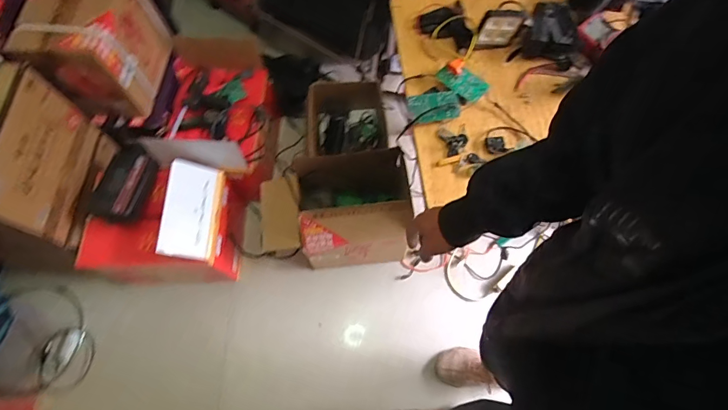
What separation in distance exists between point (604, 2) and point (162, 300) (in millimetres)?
1762

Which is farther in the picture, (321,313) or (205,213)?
(321,313)

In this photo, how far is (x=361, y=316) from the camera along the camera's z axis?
4.624 feet

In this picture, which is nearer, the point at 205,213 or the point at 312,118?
the point at 205,213

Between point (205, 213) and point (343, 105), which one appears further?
point (343, 105)

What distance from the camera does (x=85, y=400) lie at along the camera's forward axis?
1.410m

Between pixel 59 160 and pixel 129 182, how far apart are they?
0.554 ft

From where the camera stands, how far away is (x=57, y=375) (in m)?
1.345

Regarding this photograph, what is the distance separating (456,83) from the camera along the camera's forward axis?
1.041 m

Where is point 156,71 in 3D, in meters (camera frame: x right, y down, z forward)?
(-0.644, -0.414, 1.313)

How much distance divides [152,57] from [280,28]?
0.487m

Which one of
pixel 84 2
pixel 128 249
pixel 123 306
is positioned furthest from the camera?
pixel 123 306

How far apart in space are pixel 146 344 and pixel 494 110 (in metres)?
1.464

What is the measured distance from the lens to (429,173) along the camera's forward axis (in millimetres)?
996

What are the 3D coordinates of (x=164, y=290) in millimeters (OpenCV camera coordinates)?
(-781, 335, 1653)

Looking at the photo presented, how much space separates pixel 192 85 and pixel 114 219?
0.492m

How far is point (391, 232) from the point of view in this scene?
1177 millimetres

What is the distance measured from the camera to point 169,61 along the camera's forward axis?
4.497 ft

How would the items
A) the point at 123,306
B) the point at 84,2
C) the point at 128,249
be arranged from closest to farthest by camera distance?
the point at 84,2
the point at 128,249
the point at 123,306

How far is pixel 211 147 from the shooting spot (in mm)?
1215

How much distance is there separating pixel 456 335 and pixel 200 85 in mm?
1168

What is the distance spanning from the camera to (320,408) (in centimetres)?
128.2

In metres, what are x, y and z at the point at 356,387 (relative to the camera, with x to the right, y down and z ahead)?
(-0.023, 0.573, 1.331)
